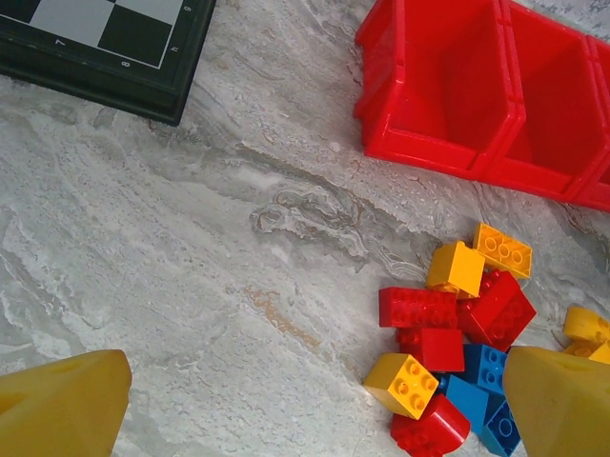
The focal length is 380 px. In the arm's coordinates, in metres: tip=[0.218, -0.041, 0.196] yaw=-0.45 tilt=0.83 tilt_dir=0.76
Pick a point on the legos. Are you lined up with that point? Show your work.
Legos: at (449, 334)
Going straight down, the gripper lands at: (220, 357)
Error right in the image ≈ 0.173 m
Error up in the image ≈ 0.016 m
Image right, in the arm's axes = (cos(yaw), sin(yaw)) = (cos(-0.45), sin(-0.45)) = (0.900, -0.435)
Image up, in the arm's axes = (-sin(yaw), cos(yaw)) = (0.435, 0.900)
Move = error right × image right + error up × image up = 0.173 × (0.900, -0.435) + 0.016 × (0.435, 0.900) = (0.163, -0.061) m
Goal = tip + move = (0.218, -0.041) + (0.163, -0.061) = (0.381, -0.102) m
Distance to move = √(0.163² + (-0.061)²) = 0.174 m
Lined up (within 0.02 m)? 0.174 ≥ 0.02, so no
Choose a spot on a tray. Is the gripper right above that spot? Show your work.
Tray: at (429, 152)
Going straight down, the gripper lands at: (220, 357)
Error right in the image ≈ 0.164 m
Error up in the image ≈ 0.170 m
Image right, in the arm's axes = (cos(yaw), sin(yaw)) = (cos(-0.45), sin(-0.45)) = (0.900, -0.435)
Image up, in the arm's axes = (-sin(yaw), cos(yaw)) = (0.435, 0.900)
Move = error right × image right + error up × image up = 0.164 × (0.900, -0.435) + 0.170 × (0.435, 0.900) = (0.222, 0.082) m
Goal = tip + move = (0.218, -0.041) + (0.222, 0.082) = (0.440, 0.041) m
Distance to move = √(0.222² + 0.082²) = 0.237 m
Lined up (within 0.02 m)? 0.237 ≥ 0.02, so no
